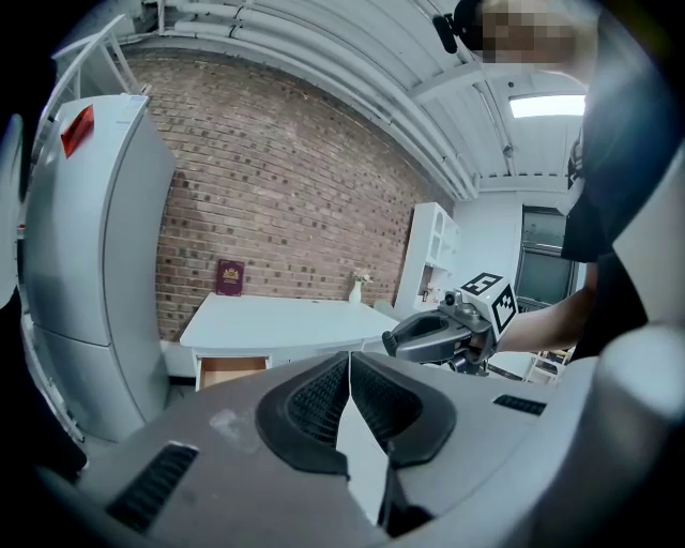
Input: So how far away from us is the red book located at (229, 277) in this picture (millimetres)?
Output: The distance between the lens and the red book located at (229, 277) is 882 mm.
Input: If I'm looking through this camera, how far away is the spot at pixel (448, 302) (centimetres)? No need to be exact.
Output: Looking through the camera, the spot at pixel (448, 302) is about 23 cm away.
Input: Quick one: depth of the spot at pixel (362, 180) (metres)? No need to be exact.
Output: The distance from the camera to the spot at pixel (362, 180) is 1.33 m.
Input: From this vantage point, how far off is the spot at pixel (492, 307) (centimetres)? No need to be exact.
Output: The camera is separated from the spot at pixel (492, 307) by 16 cm.
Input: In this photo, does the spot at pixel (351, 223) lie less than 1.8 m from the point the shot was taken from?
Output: yes
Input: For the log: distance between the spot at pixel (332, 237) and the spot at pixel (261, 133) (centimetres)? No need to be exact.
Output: The segment joining the spot at pixel (332, 237) and the spot at pixel (261, 133) has a length of 93 cm.
